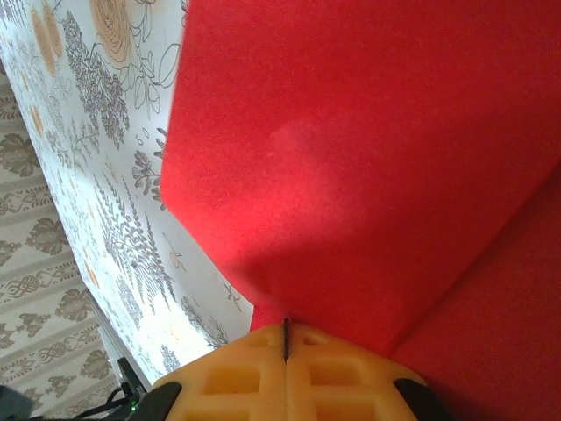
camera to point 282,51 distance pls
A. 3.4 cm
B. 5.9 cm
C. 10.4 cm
B.
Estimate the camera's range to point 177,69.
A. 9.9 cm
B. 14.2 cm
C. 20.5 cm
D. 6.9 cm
A.
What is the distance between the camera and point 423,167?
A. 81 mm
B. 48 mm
B.
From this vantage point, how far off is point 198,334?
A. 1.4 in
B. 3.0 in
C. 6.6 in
C.
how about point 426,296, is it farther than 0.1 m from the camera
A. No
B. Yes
A.
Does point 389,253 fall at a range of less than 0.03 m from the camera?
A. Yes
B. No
B.
